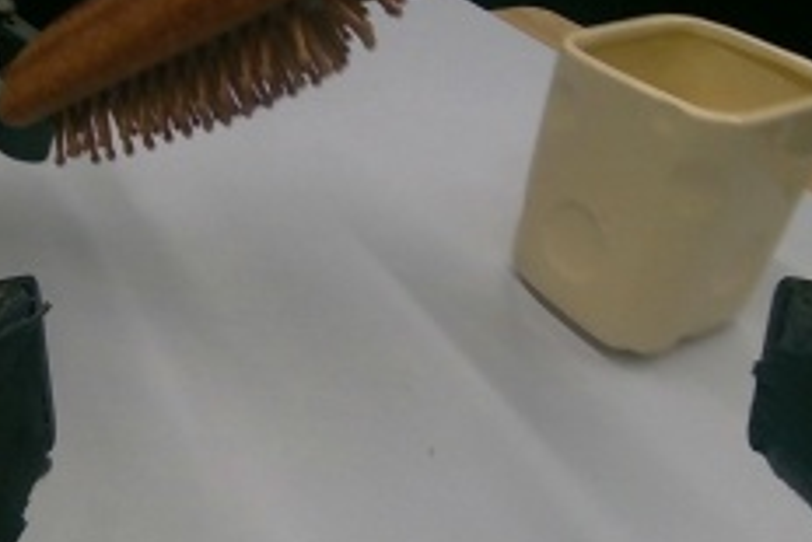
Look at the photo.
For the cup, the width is 10.0 centimetres.
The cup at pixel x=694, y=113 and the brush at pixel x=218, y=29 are 15.0 centimetres apart.
